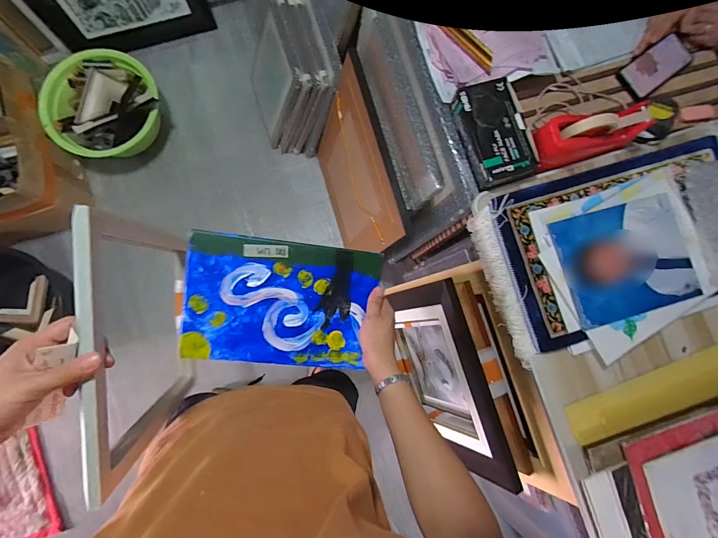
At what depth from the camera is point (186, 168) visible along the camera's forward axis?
142.8 cm

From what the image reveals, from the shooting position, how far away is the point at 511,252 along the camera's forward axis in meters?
0.647

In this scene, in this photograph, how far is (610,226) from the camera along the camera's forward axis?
651 millimetres

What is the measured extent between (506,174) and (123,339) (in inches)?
53.32

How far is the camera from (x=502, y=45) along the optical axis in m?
0.692

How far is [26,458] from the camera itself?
1245 mm

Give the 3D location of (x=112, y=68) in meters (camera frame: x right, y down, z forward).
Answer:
(-0.900, -0.729, 1.278)

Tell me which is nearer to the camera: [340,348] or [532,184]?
[340,348]

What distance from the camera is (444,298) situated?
0.809 meters

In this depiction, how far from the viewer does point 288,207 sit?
1.445m

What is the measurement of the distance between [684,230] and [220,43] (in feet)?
5.423

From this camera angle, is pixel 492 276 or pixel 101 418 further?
pixel 492 276

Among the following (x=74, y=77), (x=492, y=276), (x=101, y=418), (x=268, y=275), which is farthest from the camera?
(x=74, y=77)

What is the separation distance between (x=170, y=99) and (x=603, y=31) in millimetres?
1486

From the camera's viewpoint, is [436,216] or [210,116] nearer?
[436,216]

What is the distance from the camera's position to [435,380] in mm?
1171

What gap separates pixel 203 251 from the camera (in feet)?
1.709

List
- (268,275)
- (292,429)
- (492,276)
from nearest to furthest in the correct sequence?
(292,429), (268,275), (492,276)

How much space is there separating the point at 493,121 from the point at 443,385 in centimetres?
81.1

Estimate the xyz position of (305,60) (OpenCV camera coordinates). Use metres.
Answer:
(-0.164, -0.642, 1.082)

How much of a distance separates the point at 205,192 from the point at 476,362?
4.020 feet

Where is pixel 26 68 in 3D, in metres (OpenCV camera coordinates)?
(-1.317, -0.793, 1.390)
